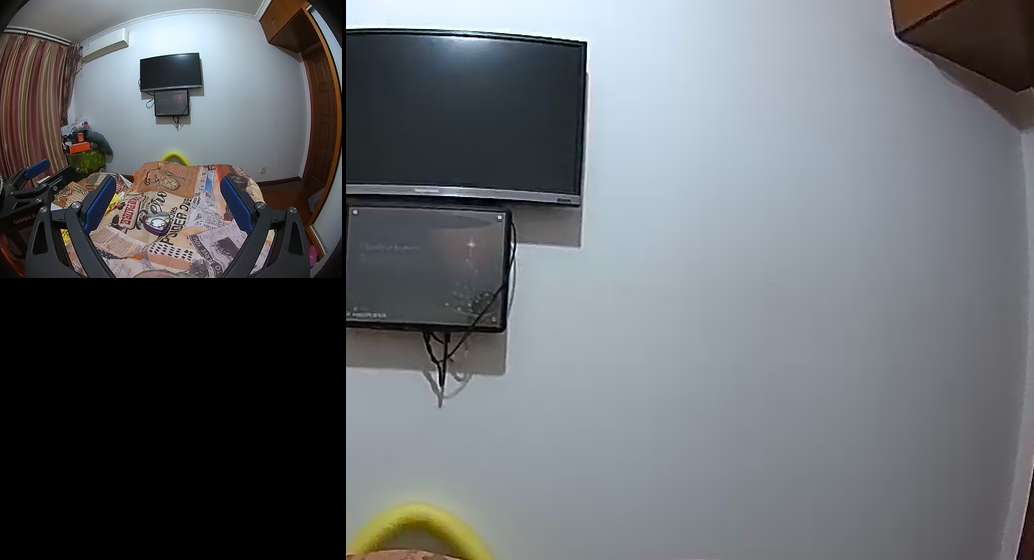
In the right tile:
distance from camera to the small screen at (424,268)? In camera coordinates, the small screen at (424,268) has a depth of 1.36 metres.
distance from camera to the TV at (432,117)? In camera coordinates, the TV at (432,117) has a depth of 1.40 metres.
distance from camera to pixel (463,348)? In camera coordinates, pixel (463,348) has a depth of 1.45 metres.
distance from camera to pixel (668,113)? In camera coordinates, pixel (668,113) has a depth of 1.70 metres.
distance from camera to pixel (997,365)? In camera coordinates, pixel (997,365) has a depth of 2.11 metres.
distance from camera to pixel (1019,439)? In camera coordinates, pixel (1019,439) has a depth of 2.14 metres.
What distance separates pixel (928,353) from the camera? Pixel (928,353) has a depth from the camera of 1.98 metres.
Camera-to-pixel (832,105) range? Measured from the camera, pixel (832,105) is 1.91 metres away.
